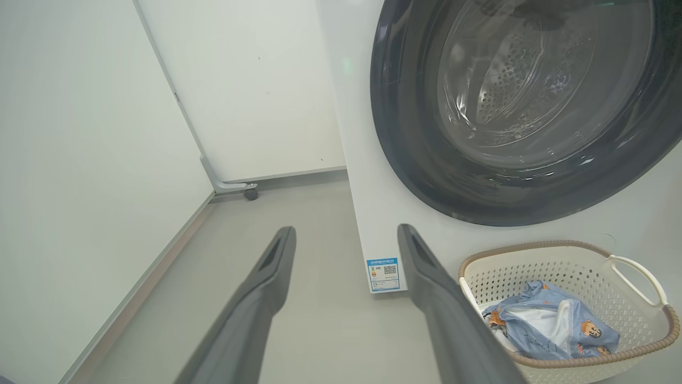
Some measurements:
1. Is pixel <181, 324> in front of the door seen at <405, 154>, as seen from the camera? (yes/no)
no
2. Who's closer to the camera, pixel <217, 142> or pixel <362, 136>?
pixel <362, 136>
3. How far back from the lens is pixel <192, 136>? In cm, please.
98 cm
